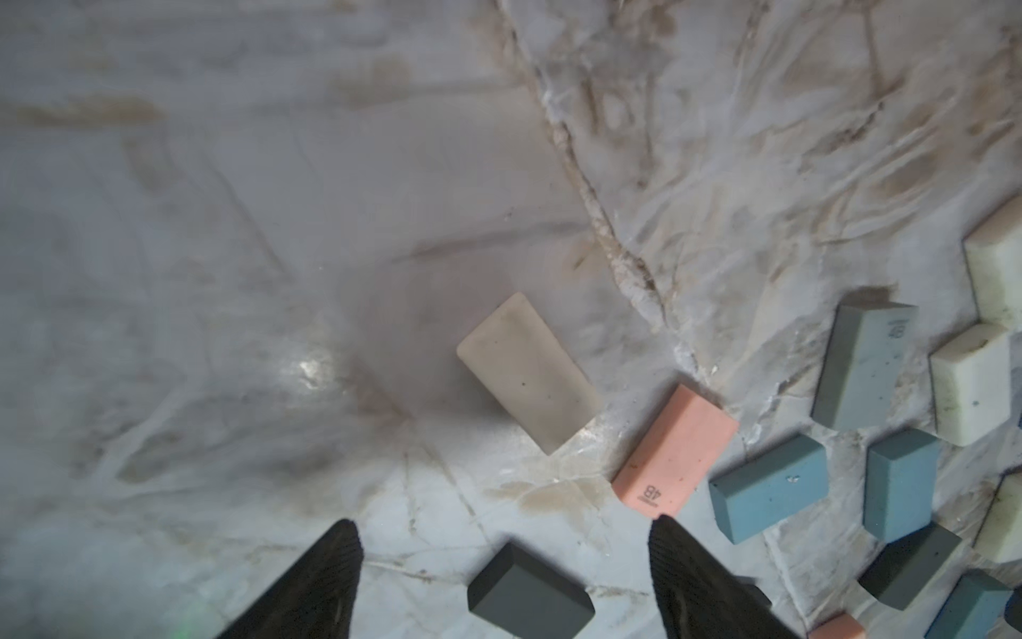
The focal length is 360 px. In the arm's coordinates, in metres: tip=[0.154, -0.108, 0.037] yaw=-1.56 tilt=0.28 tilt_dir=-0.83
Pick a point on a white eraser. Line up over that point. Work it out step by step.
White eraser: pixel (528, 373)
Where the gripper would land: (487, 464)
Gap right in the image: about 0.011 m
Gap up in the image: about 0.034 m
Image right, in the arm's axes = (cos(yaw), sin(yaw)) = (cos(-1.56), sin(-1.56)) = (0.011, -1.000)
Image up, in the arm's axes = (-sin(yaw), cos(yaw)) = (1.000, 0.011)
Move = gap right * image right + gap up * image up = 0.011 * (0.011, -1.000) + 0.034 * (1.000, 0.011) = (0.034, -0.011) m
Goal = tip + move = (0.154, -0.108) + (0.034, -0.011) = (0.188, -0.119) m
Length of the move = sqrt(0.034^2 + (-0.011)^2) = 0.036 m
Already lined up (within 0.02 m)? 0.036 >= 0.02, so no
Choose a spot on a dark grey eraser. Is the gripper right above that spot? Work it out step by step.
Dark grey eraser: pixel (528, 594)
Where the gripper would land: (487, 464)
Gap right in the image: about 0.013 m
Gap up in the image: about -0.047 m
Image right, in the arm's axes = (cos(yaw), sin(yaw)) = (cos(-1.56), sin(-1.56)) = (0.011, -1.000)
Image up, in the arm's axes = (-sin(yaw), cos(yaw)) = (1.000, 0.011)
Move = gap right * image right + gap up * image up = 0.013 * (0.011, -1.000) + (-0.047) * (1.000, 0.011) = (-0.047, -0.014) m
Goal = tip + move = (0.154, -0.108) + (-0.047, -0.014) = (0.107, -0.122) m
Length of the move = sqrt((-0.047)^2 + (-0.014)^2) = 0.049 m
Lined up (within 0.02 m)? 0.049 >= 0.02, so no
